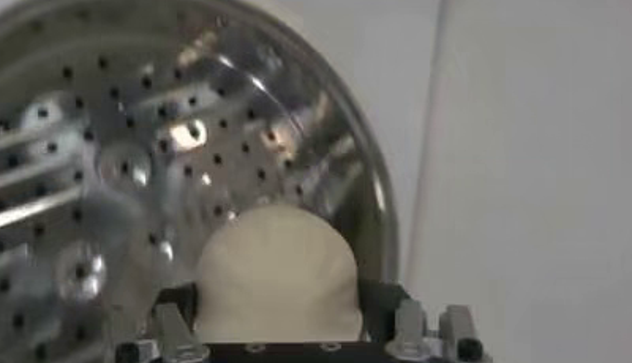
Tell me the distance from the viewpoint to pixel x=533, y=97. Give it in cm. about 56.9 centimeters
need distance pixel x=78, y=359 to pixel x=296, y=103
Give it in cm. about 22.6 centimeters
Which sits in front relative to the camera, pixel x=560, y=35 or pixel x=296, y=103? pixel x=296, y=103
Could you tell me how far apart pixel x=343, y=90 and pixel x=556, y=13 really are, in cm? about 33.9 centimeters
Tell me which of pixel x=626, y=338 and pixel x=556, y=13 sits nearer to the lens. pixel x=626, y=338
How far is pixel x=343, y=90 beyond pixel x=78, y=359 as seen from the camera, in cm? about 5.2 centimeters
